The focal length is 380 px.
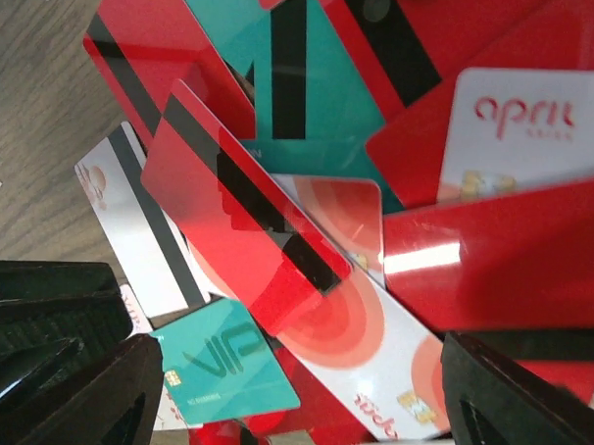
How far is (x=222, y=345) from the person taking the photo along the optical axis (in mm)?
172

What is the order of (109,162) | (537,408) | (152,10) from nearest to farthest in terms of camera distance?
1. (537,408)
2. (152,10)
3. (109,162)

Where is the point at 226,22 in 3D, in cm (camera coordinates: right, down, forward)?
(-2.3, -6.5, 12.3)

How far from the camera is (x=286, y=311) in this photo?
0.454 feet

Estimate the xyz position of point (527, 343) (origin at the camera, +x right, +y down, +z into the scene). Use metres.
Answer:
(0.060, 0.032, 0.099)

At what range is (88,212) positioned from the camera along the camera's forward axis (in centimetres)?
19.7

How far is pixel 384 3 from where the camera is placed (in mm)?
96

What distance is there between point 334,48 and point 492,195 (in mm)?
58

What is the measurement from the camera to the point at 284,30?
0.114 metres

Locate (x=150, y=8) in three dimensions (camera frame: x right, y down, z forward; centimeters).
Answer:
(-5.3, -7.8, 13.7)

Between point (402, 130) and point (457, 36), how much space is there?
0.025 meters

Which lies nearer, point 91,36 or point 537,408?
point 537,408

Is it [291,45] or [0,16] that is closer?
[291,45]

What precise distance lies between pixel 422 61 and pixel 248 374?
140 mm

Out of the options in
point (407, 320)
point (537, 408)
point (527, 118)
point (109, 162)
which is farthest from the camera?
point (109, 162)

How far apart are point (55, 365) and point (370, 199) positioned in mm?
101

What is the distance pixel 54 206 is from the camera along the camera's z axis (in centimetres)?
21.2

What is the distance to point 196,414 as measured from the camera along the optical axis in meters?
0.199

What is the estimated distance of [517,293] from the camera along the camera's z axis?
96 millimetres

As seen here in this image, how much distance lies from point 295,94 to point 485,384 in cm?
9.1

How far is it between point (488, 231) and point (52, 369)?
12.5cm

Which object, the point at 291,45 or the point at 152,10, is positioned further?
the point at 152,10

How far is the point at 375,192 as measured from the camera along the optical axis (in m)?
0.103
